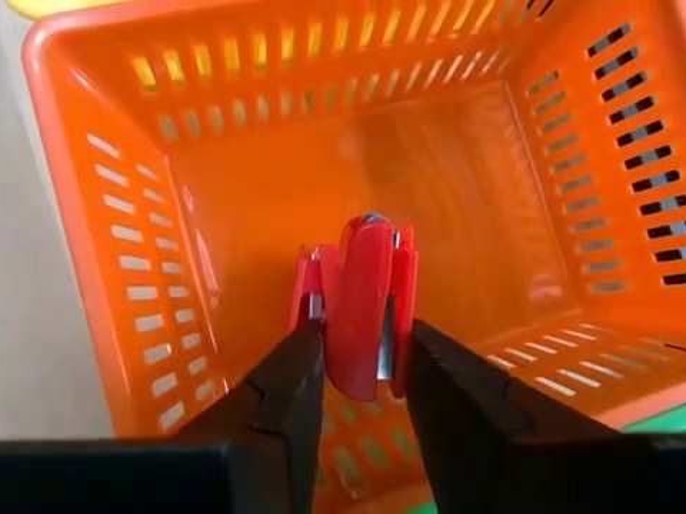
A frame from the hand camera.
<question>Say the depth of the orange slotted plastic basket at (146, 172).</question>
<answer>0.124 metres from the camera.</answer>
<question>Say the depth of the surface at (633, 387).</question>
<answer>0.108 metres from the camera.</answer>
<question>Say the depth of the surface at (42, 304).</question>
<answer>0.134 metres from the camera.</answer>
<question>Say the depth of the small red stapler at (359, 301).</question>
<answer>0.096 metres from the camera.</answer>
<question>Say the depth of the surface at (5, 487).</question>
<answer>0.035 metres from the camera.</answer>
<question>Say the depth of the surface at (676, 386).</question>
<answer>0.102 metres from the camera.</answer>
